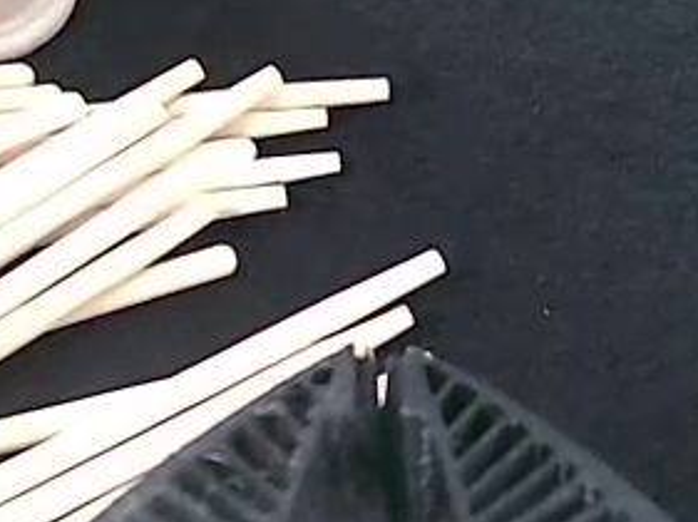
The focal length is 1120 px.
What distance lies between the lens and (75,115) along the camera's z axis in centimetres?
21.9

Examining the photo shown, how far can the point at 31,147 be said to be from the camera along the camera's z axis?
0.717 ft

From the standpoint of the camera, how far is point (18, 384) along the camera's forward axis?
204 millimetres

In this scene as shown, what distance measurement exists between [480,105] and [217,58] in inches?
2.17

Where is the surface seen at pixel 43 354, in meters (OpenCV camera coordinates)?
(-0.054, 0.016, 0.207)

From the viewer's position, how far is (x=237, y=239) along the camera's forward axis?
0.215 metres

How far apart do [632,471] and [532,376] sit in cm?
2.4

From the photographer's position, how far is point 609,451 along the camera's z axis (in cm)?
19.4

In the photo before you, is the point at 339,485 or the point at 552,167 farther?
the point at 552,167

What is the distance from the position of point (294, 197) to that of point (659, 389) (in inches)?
3.04

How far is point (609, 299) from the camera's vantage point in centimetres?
20.6

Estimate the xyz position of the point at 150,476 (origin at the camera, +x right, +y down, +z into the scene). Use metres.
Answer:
(-0.019, 0.020, 0.111)

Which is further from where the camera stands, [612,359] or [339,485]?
[612,359]

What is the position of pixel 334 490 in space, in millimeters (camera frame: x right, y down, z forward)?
(-1, 23, 116)

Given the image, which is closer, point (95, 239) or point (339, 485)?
point (339, 485)

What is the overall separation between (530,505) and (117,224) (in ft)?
0.411

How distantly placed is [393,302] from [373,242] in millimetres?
13

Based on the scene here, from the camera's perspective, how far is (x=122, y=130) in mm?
217

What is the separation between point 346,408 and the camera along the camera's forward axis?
12.2 cm

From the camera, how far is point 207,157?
0.218m

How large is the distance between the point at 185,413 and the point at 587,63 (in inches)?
4.22
